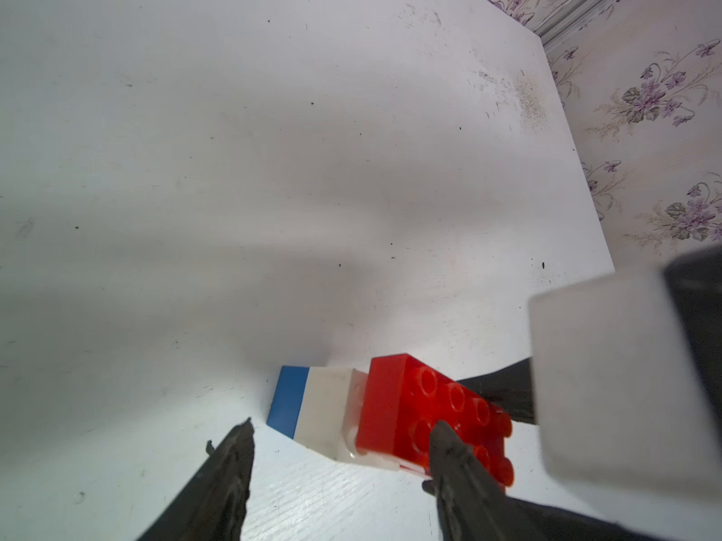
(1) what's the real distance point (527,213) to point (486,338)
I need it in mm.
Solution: roughly 201mm
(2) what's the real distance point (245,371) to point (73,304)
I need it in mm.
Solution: roughly 87mm
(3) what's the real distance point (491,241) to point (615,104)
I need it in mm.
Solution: roughly 506mm
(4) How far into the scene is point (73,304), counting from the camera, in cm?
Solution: Its depth is about 13.3cm.
